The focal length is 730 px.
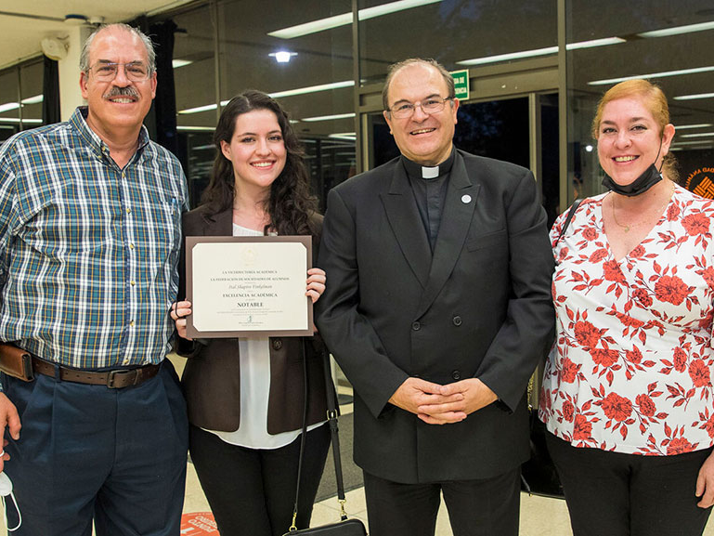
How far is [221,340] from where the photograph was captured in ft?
6.93

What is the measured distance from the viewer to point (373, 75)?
18.1 ft

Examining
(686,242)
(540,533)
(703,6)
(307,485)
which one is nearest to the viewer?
(686,242)

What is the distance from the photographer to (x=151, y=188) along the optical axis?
83.3 inches

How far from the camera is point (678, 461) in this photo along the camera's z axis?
1796 mm

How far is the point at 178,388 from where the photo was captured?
2173mm

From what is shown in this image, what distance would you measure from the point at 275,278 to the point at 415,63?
688 mm

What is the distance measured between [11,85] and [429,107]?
9.86 m

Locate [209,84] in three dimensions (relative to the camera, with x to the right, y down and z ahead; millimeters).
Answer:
(-1445, -1790, 7138)

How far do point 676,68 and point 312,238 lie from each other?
9.48 feet

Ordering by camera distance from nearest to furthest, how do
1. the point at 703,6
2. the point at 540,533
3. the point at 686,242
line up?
the point at 686,242, the point at 540,533, the point at 703,6

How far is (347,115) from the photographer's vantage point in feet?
19.1

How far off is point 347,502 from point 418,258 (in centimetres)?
211

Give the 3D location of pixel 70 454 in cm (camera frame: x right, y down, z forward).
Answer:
(-77, 50, 195)

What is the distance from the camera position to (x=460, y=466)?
1.85 meters

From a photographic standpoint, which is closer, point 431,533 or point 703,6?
point 431,533

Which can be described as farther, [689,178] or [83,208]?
[689,178]

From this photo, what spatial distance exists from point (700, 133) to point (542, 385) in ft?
8.63

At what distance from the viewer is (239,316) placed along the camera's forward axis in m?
2.03

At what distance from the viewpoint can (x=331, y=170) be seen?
5.94 metres

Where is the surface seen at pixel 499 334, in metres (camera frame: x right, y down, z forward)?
(0.36, 0.17, 1.83)

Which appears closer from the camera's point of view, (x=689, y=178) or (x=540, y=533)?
(x=540, y=533)

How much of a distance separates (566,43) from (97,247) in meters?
3.37
